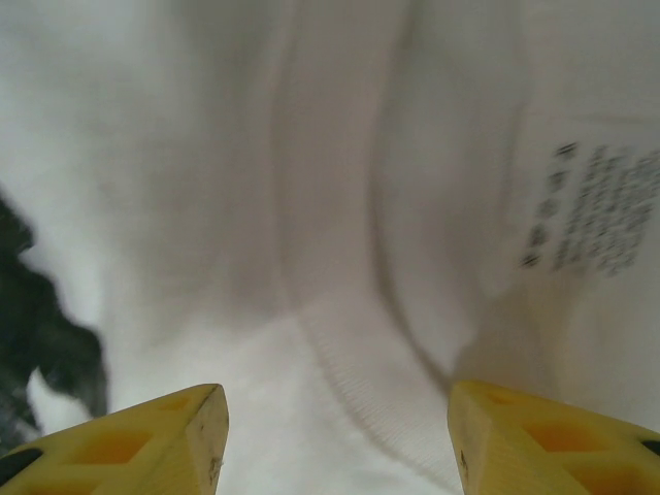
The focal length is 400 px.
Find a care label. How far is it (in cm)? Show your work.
Location: (588, 174)
Endpoints: (580, 274), (589, 119)
Apparent size = sqrt((589 - 580)^2 + (274 - 119)^2) = 155 px
True size ≈ 3.1 cm
Depth = focal length * true size / apparent size = 400 * 3.1 / 155 = 8.0 cm
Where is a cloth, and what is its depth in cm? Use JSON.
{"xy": [281, 196], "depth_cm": 9.8}
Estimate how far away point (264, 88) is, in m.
0.091
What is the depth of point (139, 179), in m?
0.108
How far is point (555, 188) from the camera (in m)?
0.080
